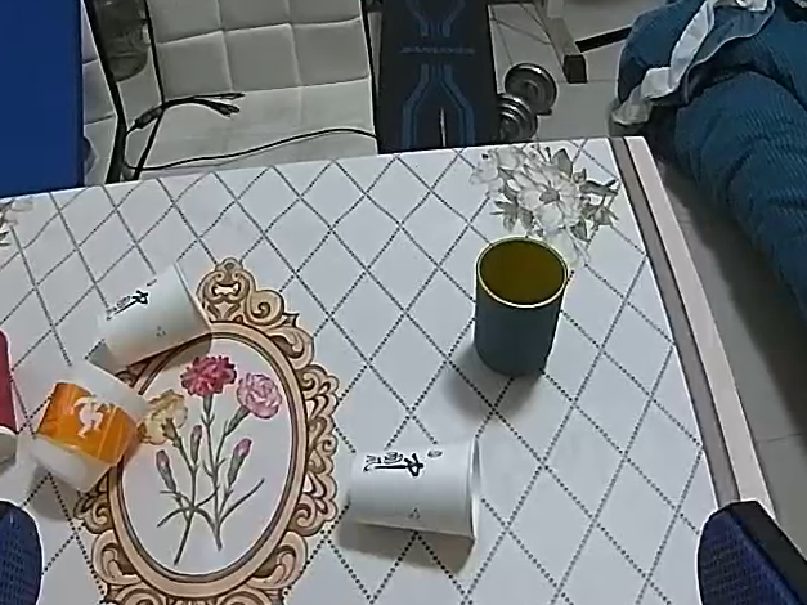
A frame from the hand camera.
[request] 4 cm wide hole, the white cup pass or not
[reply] No.
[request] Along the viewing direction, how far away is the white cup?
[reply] Depth: 53.9 cm.
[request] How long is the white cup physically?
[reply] 9.2 cm end to end.
